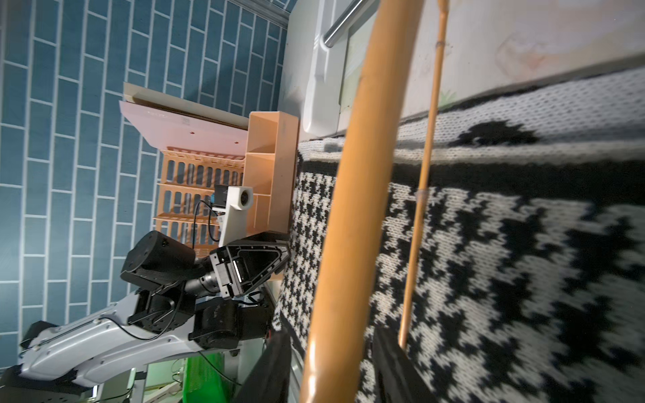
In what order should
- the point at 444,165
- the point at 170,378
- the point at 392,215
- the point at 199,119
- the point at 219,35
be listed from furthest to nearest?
the point at 170,378, the point at 219,35, the point at 199,119, the point at 392,215, the point at 444,165

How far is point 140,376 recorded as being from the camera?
719mm

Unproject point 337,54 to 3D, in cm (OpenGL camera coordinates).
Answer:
(1.7, 20.2, -31.9)

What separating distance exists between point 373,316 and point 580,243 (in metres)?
0.137

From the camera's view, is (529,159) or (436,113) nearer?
(529,159)

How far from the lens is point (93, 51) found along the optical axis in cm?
54.6

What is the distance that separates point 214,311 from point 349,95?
0.431 meters

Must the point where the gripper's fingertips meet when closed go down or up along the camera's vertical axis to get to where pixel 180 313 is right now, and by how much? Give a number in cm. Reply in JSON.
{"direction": "down", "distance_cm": 9.8}

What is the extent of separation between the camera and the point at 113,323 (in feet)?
1.176

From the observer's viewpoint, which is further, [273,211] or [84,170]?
[84,170]

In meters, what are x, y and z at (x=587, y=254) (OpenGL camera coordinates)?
(0.104, -0.017, -0.090)

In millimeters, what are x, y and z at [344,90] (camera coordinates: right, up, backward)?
(28, 157, -324)

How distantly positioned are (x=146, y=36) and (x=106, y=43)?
0.087m

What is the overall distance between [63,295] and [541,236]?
925 mm

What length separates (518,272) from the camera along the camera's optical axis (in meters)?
0.108

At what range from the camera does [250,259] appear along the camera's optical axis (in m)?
0.291

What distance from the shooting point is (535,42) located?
0.132 meters

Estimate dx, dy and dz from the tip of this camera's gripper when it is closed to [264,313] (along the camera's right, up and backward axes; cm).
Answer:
(-13.1, -16.2, -39.4)

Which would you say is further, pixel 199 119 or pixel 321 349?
pixel 199 119

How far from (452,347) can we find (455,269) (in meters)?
0.041

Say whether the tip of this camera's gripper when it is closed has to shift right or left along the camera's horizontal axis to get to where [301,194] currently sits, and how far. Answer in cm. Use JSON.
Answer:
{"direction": "left", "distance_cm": 3.2}

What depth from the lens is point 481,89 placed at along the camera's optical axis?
15.7 cm

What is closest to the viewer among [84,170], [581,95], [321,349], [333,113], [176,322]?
[321,349]

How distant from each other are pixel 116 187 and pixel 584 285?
2.734ft

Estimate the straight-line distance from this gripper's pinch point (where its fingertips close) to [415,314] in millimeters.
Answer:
85

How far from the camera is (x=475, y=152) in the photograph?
0.131 metres

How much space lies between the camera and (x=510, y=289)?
4.34 inches
